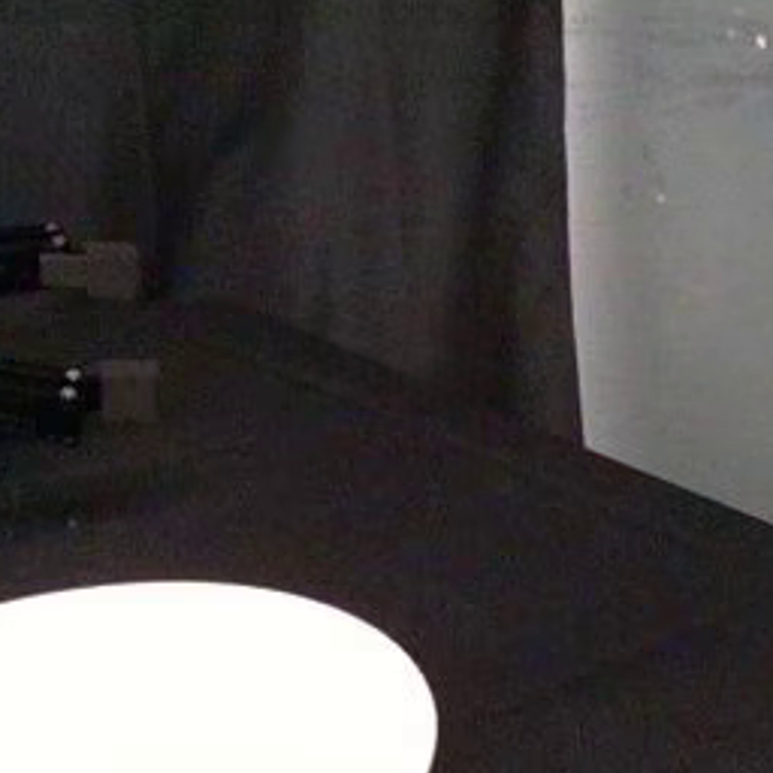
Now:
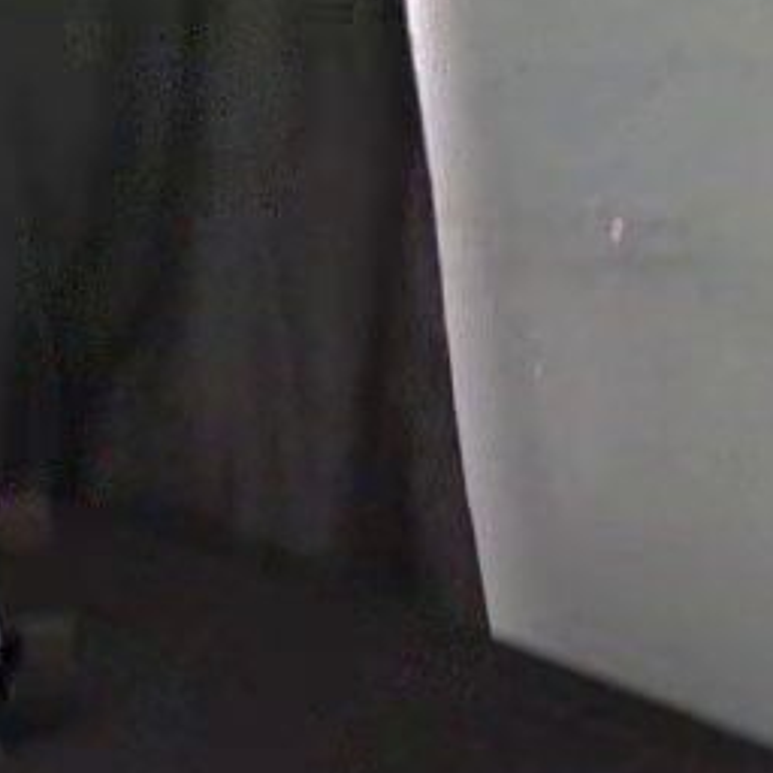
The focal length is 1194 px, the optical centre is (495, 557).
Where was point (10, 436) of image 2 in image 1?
[102, 228]
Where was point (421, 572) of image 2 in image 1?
[517, 405]
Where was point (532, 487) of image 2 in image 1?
[641, 327]
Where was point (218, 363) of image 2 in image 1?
[321, 168]
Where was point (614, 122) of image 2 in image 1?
out of view
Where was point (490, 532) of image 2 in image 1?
[591, 374]
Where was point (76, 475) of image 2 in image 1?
[168, 276]
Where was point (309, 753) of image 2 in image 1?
[394, 550]
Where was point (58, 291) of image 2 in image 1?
[159, 74]
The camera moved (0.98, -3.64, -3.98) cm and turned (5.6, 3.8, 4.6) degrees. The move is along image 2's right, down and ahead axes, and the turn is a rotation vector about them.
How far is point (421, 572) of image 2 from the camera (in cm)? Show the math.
Match in image 1: (517, 405)
Lens distortion: small
Without the rotation = (517, 405) rotated by (-5.6, -3.8, -4.6) degrees = (430, 524)
Disparity in y = 524 - 572 = -48 px
Pixels from centre = 524 - 557 = -33 px
Depth = (focal length * move down - pixels from centre * move ahead) / disparity = (1194 * (-3.64) - (-33) * (-3.98)) / (-48) = (-4346.16 - 131.34) / (-48) = -4477.5 / (-48) = 93.3 cm
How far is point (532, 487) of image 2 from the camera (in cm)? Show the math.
Match in image 1: (641, 327)
Lens distortion: small
Without the rotation = (641, 327) rotated by (-5.6, -3.8, -4.6) degrees = (546, 439)
Disparity in y = 439 - 487 = -48 px
Pixels from centre = 439 - 557 = -118 px
Depth = (focal length * move down - pixels from centre * move ahead) / disparity = (1194 * (-3.64) - (-118) * (-3.98)) / (-48) = (-4346.16 - 469.64) / (-48) = -4815.8 / (-48) = 100.3 cm
